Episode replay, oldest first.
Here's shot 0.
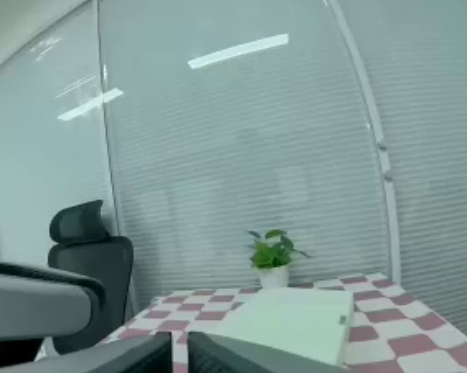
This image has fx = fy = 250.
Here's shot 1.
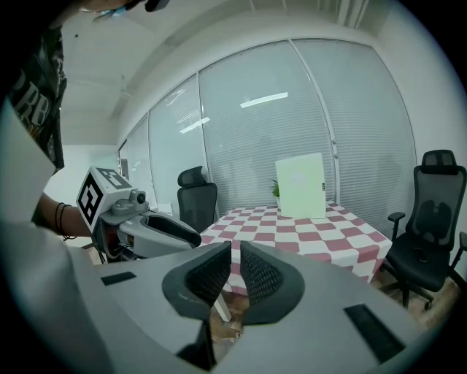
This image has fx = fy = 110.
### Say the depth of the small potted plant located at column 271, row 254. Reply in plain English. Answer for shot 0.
The z-distance from the camera to the small potted plant located at column 271, row 254 is 31.3 inches.

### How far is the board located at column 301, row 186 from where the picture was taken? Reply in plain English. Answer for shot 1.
The board located at column 301, row 186 is at a depth of 20.3 inches.

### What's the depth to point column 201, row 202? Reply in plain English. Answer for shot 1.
Relative to the camera, point column 201, row 202 sits at a depth of 37.8 inches.

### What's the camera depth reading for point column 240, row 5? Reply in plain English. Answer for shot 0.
From where the picture was taken, point column 240, row 5 is about 39.6 inches away.

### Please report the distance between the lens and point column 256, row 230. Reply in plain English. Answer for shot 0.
Along the camera's viewing axis, point column 256, row 230 is 37.3 inches out.

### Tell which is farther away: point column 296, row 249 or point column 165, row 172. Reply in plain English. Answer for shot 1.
Comparing point column 165, row 172 and point column 296, row 249, the more distant object is point column 165, row 172.

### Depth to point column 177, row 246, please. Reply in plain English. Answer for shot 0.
Looking through the camera, point column 177, row 246 is about 39.0 inches away.

